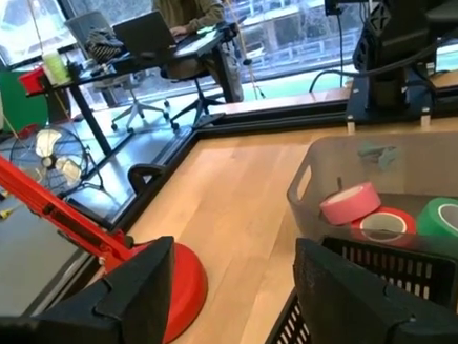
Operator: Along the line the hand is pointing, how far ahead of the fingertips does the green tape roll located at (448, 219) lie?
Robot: roughly 19.9 cm
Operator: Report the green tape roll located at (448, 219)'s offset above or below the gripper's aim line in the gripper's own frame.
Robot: 7.9 cm down
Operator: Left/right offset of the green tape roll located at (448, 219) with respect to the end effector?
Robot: 22.7 cm right
